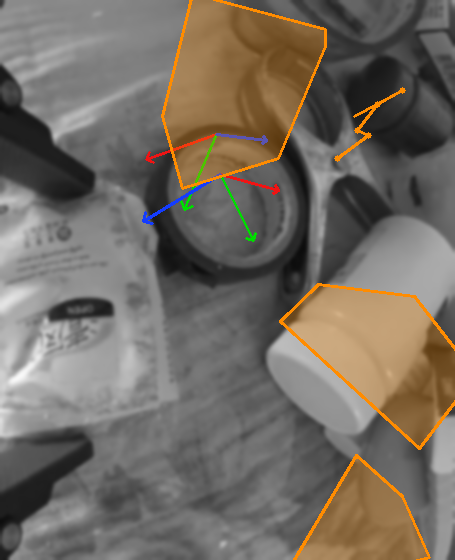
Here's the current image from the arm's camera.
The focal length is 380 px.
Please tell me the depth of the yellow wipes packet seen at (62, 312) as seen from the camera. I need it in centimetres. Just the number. 9.5
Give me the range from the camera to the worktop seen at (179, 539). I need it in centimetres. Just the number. 11.7
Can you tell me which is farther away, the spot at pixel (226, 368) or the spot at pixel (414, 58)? spot at pixel (414, 58)
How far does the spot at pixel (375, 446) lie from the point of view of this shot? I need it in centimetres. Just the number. 11.1
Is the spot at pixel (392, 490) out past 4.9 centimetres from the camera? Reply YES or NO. YES
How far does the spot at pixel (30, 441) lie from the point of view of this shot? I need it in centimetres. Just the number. 9.6
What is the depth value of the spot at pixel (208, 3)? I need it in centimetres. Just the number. 14.8
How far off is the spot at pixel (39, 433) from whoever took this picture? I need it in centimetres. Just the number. 9.6
